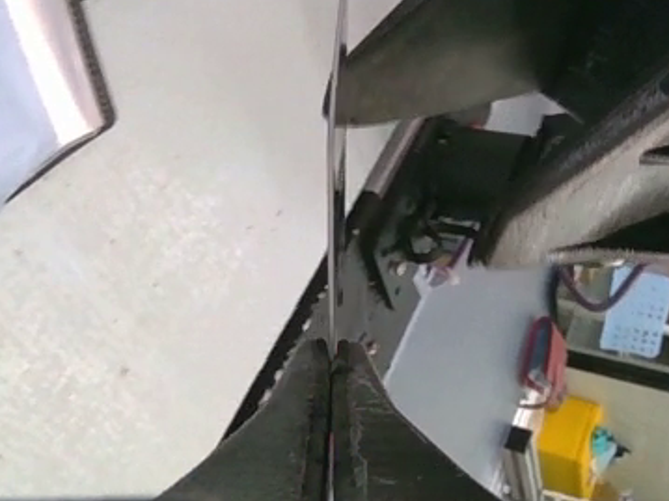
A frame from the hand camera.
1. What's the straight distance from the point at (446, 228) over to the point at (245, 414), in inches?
7.8 inches.
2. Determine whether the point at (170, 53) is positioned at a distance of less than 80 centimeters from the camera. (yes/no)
Yes.
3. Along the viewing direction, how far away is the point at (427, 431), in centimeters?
66.2 centimeters.
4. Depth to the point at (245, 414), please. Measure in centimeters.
40.7 centimeters.
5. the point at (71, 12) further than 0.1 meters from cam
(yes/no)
Yes.
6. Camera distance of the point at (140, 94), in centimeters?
30.0 centimeters.
